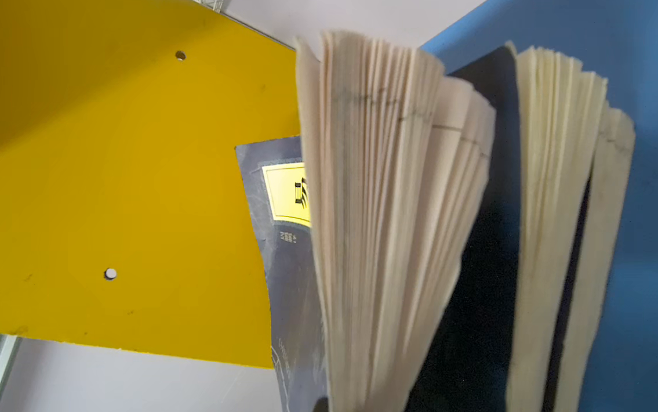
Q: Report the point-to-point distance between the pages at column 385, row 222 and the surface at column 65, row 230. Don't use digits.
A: Twenty-one centimetres.
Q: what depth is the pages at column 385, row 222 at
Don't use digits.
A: Eight centimetres.
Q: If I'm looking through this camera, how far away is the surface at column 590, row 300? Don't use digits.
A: Ten centimetres.
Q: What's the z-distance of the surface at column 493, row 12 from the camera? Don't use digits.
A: Eighteen centimetres.
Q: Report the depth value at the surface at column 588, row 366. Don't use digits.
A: Ten centimetres.
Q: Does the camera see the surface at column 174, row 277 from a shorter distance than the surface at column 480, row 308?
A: No.
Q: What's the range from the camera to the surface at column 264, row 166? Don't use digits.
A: Twenty centimetres.
